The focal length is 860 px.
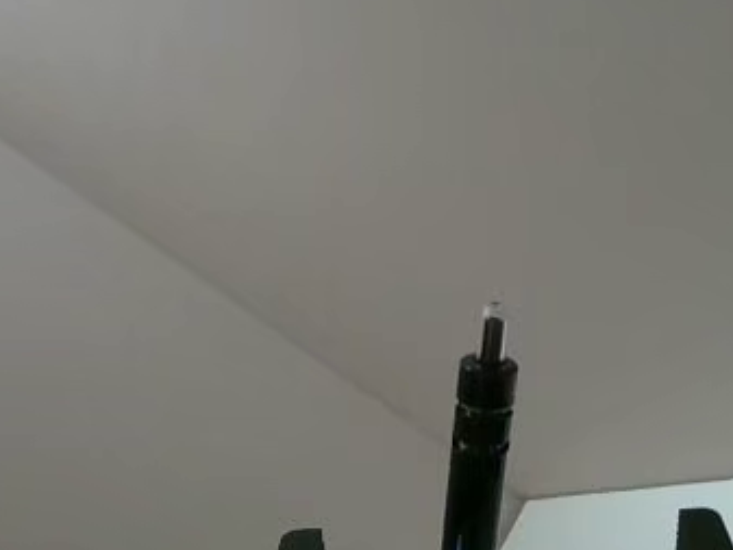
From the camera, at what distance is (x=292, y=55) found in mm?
465

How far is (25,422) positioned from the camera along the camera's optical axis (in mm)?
824

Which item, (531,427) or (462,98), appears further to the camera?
(531,427)

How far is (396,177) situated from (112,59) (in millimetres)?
219

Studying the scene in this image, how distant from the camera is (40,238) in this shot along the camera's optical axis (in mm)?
858

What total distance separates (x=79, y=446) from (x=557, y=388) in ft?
1.514

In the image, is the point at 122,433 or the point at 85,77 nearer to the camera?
the point at 85,77

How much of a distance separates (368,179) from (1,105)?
411 millimetres

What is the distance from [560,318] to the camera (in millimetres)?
540

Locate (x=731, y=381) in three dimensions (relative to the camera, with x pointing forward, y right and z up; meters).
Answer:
(0.486, 0.218, -0.064)

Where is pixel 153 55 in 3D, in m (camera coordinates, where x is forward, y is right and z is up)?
(0.553, -0.129, 0.136)

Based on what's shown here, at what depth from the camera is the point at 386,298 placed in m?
0.678

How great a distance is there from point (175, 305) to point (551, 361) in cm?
43.2

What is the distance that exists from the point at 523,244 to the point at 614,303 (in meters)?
0.064

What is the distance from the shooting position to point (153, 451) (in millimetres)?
857

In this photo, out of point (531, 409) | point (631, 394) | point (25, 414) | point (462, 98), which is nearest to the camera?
point (462, 98)

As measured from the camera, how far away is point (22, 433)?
2.694 ft

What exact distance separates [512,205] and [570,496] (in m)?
0.456

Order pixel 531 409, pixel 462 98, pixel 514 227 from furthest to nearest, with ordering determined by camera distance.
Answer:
pixel 531 409 > pixel 514 227 > pixel 462 98

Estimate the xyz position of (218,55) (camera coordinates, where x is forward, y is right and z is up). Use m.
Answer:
(0.507, -0.083, 0.125)

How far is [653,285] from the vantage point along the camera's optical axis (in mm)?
455

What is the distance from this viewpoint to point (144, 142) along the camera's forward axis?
682 millimetres
